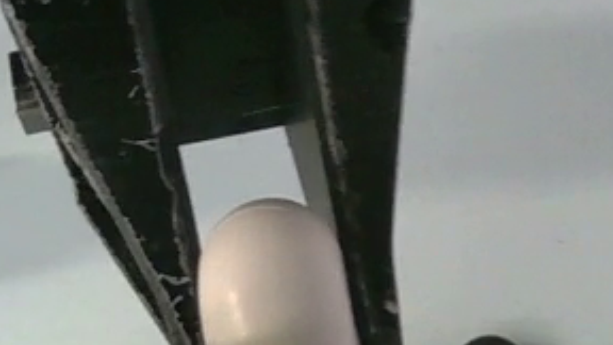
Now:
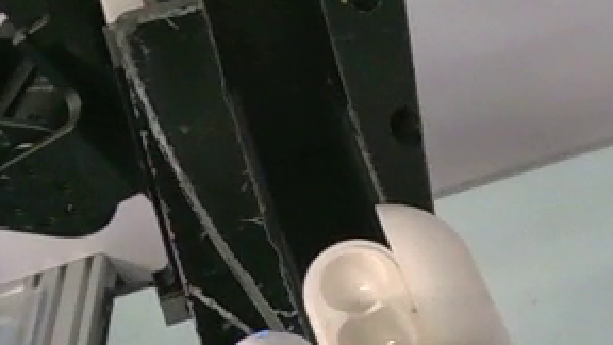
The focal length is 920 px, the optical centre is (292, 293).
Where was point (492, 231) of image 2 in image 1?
out of view
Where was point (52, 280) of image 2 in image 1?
out of view
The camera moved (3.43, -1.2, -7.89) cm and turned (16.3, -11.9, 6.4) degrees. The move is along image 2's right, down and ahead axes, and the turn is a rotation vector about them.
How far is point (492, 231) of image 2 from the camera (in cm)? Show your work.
In image 1: out of view, so can't triangulate
Depth ≈ 73.6 cm
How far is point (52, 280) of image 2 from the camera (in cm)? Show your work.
In image 1: out of view, so can't triangulate
Depth ≈ 91.6 cm
